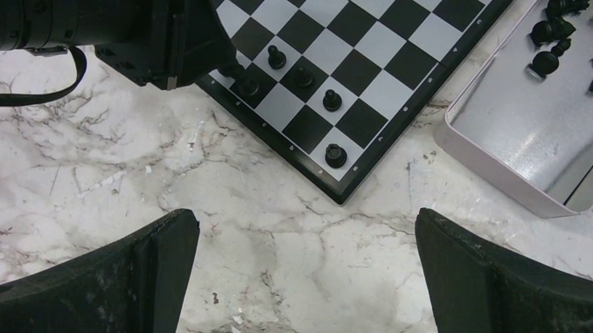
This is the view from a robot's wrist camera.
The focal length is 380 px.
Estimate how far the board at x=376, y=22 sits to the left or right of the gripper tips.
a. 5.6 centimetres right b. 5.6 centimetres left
a.

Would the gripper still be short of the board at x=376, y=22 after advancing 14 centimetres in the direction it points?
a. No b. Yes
b.

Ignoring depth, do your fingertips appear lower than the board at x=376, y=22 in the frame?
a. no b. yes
b.

